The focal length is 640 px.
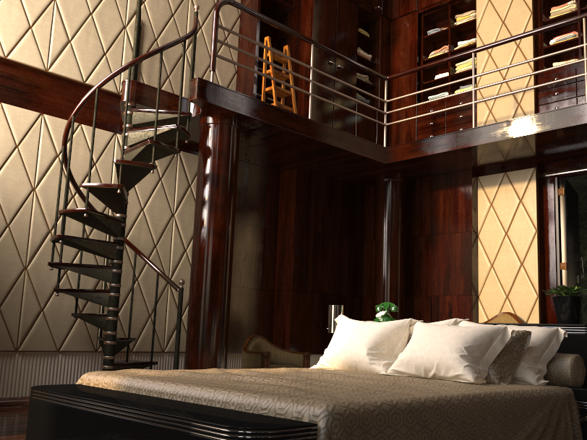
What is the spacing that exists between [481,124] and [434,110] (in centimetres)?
66

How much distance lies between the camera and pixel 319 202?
6.57 metres

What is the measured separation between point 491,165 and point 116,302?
11.9ft

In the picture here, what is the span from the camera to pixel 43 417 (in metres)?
2.37

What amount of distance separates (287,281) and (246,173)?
3.70ft

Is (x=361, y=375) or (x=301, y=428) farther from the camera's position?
(x=361, y=375)

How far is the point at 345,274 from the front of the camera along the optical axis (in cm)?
674

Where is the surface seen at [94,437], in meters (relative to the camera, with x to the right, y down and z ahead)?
(-0.64, 0.70, 2.09)

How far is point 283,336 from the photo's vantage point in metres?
6.18

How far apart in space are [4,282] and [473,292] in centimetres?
397

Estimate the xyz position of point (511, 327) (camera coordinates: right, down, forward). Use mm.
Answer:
(1073, 531, 3112)

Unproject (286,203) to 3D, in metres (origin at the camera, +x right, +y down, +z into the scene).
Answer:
(-0.07, -0.17, 6.44)

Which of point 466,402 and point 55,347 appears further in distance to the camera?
point 55,347

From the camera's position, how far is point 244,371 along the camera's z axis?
9.50 ft

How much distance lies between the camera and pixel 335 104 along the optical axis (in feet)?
18.8

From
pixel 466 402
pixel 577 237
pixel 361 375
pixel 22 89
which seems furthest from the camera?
pixel 577 237

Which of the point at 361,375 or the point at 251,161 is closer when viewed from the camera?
the point at 361,375

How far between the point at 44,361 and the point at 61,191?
1271 millimetres

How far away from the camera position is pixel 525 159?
5.75 metres

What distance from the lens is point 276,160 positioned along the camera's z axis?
615 cm

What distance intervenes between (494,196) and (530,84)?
1095 mm

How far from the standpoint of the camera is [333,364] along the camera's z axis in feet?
10.7

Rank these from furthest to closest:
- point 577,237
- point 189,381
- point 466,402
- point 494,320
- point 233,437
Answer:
point 577,237 → point 494,320 → point 189,381 → point 466,402 → point 233,437
